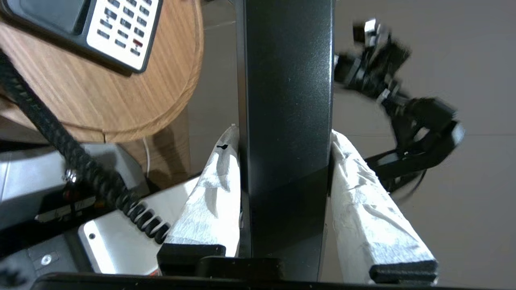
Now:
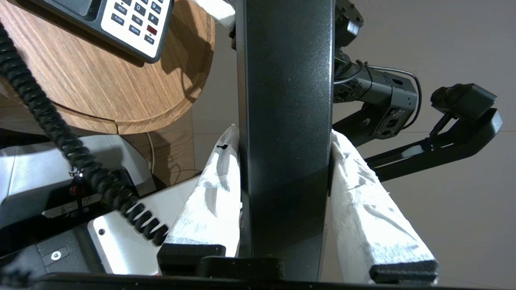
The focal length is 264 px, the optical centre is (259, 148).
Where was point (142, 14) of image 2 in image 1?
[128, 28]
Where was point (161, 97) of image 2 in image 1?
[148, 106]
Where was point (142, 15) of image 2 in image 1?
[128, 29]
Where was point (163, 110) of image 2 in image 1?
[151, 118]
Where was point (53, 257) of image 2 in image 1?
[43, 261]
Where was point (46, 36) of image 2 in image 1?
[33, 51]
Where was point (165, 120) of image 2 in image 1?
[153, 128]
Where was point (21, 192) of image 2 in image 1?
[14, 197]
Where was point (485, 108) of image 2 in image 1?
[446, 121]
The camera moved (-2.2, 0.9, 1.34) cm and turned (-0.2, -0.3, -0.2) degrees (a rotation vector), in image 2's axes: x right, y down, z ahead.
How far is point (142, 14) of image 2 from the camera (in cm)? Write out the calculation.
Match in image 1: (128, 28)
Lens distortion: small
With the camera's turn undone = (128, 28) rotated by (0.2, 0.3, 0.2) degrees = (130, 27)
Shift in y = 27 - 14 = 13 px
Pixels from centre = 27 - 148 = -121 px
Depth = (focal length * move down - pixels from centre * move ahead) / shift = (264 * 0.9 - (-121) * 1.34) / 13 = (237.6 - (-162.14)) / 13 = 399.74 / 13 = 30.7 cm
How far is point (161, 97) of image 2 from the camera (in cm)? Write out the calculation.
Match in image 1: (148, 106)
Lens distortion: small
With the camera's turn undone = (148, 106) rotated by (0.2, 0.3, 0.2) degrees = (150, 105)
Shift in x = 150 - 161 = -11 px
Pixels from centre = 150 - 259 = -109 px
Depth = (focal length * move right - pixels from centre * move ahead) / shift = (264 * (-2.2) - (-109) * 1.34) / (-11) = (-580.8 - (-146.06)) / (-11) = -434.74 / (-11) = 39.5 cm
